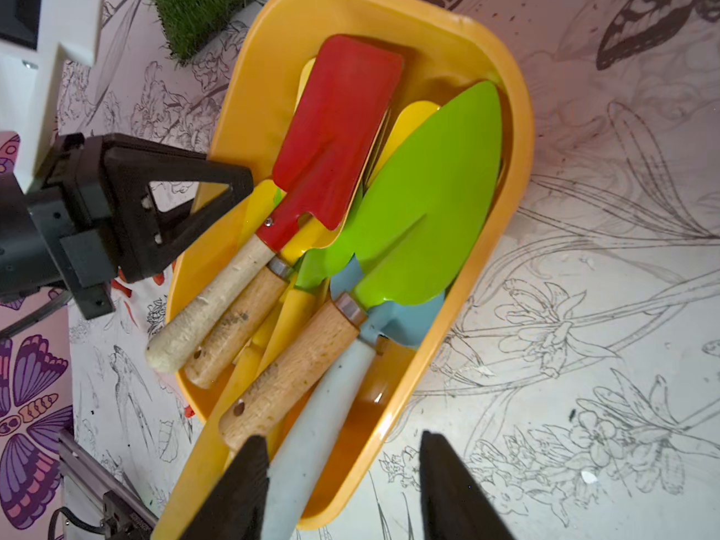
Input: What's the gripper-frame vertical offset between the gripper's line and the shovel near 410,233?
Output: Up: 1.7 centimeters
Input: what is distance of the shovel near 410,233 to the camera
Output: ~16.9 centimeters
Input: gripper to the shovel near 410,233: go left or go right?
Output: Right
